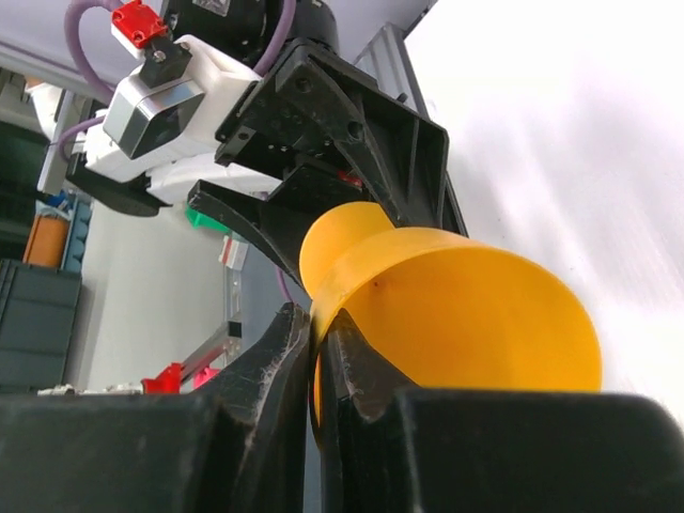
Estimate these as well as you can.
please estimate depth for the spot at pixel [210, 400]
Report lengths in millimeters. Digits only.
39
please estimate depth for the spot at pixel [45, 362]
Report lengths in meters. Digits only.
1.809
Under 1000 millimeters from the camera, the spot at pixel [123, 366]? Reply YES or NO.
NO
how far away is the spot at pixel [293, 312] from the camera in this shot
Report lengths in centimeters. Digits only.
12.7
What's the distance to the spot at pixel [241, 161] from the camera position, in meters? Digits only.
0.286
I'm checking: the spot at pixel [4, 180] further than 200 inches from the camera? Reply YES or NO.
NO
